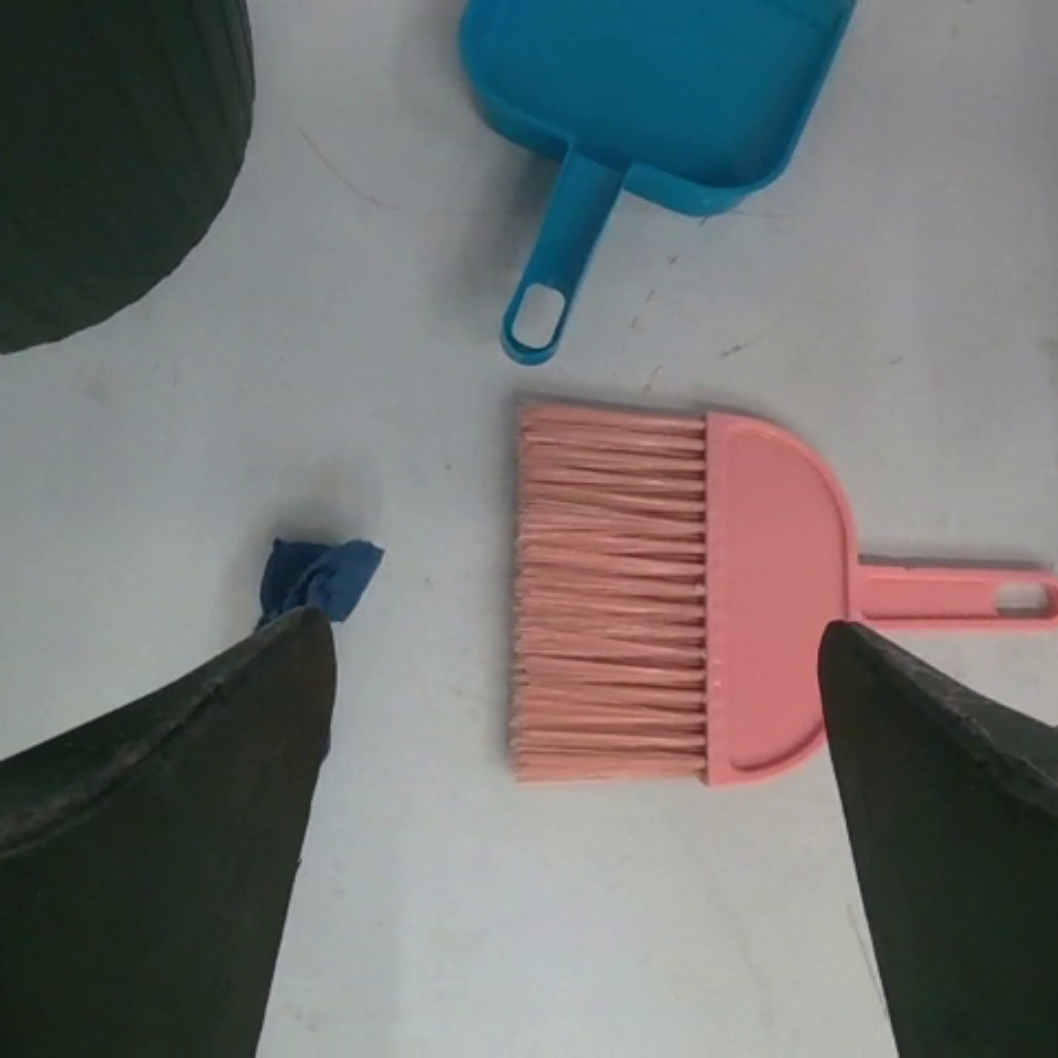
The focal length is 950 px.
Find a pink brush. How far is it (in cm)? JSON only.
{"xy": [688, 571], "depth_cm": 30.6}
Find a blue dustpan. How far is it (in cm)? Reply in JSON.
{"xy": [655, 89], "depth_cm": 32.9}
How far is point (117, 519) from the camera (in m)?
0.288
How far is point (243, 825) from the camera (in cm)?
11.2
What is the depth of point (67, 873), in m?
0.075
